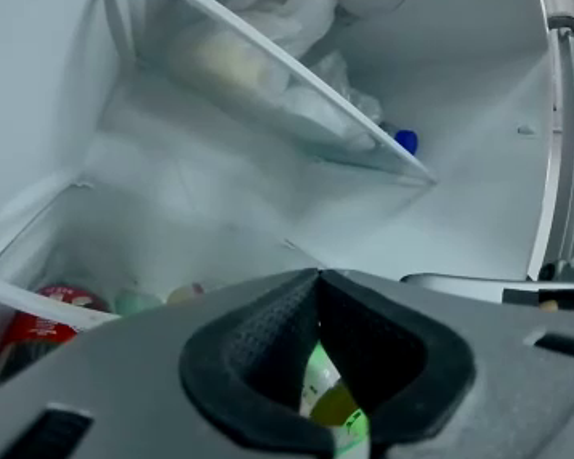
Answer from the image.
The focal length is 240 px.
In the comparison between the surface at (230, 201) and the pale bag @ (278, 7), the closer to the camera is the pale bag @ (278, 7).
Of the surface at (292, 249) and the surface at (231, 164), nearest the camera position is the surface at (231, 164).
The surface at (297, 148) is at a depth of 49.7 centimetres.
